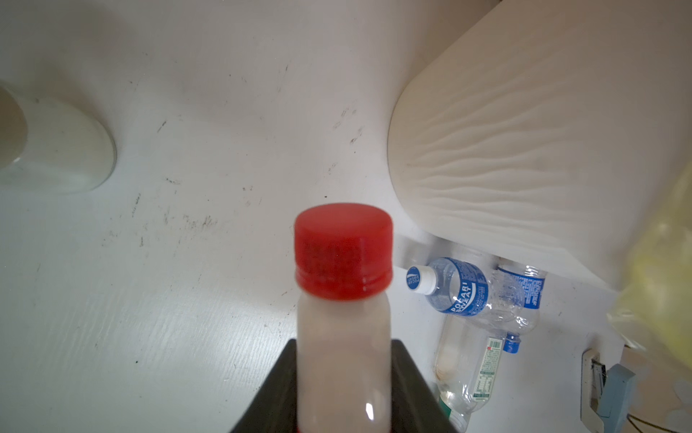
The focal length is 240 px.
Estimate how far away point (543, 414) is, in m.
0.450
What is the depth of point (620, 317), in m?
0.150
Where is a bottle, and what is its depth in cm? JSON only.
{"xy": [460, 292], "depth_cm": 26.9}
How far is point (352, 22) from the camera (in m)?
0.267
